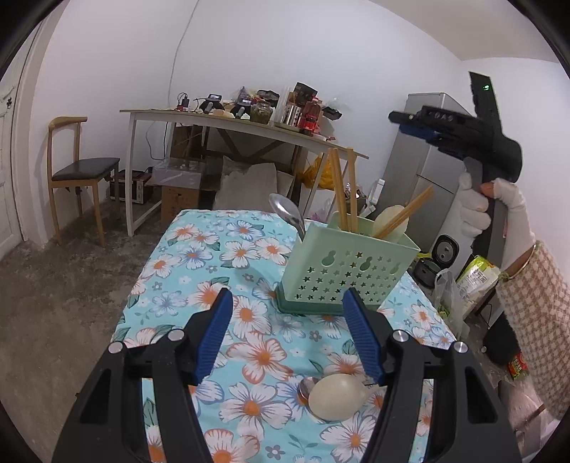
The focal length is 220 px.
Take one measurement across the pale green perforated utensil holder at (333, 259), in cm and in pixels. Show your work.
Physical size ≈ 15.6 cm
Edges: (329, 314), (368, 220)
Size in pixels = √((368 − 329)² + (314 − 220)²) = 102 px
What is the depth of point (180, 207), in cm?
114.6
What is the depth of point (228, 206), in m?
1.363
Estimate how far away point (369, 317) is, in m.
0.090
